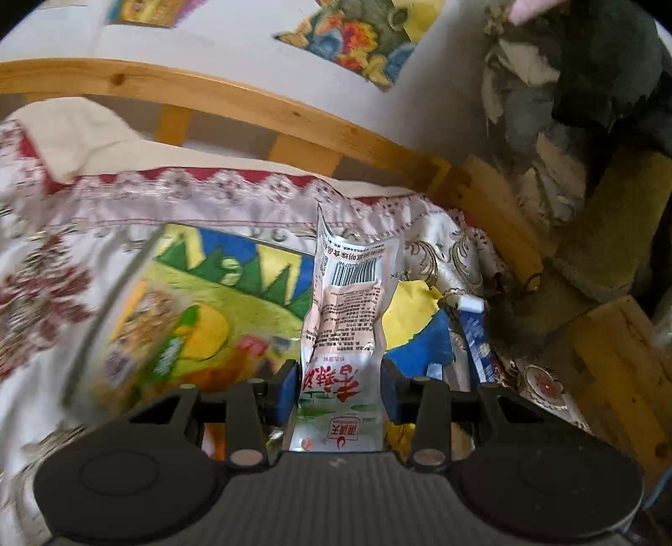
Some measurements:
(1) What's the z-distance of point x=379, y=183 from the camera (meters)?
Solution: 0.56 meters.
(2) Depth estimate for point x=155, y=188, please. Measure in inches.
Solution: 13 inches.
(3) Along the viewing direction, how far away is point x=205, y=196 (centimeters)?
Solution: 36 centimeters.
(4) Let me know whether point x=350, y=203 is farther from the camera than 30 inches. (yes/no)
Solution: No.
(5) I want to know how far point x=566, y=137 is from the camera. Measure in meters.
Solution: 0.32 meters.
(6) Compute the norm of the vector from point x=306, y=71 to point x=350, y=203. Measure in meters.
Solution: 0.25 meters.
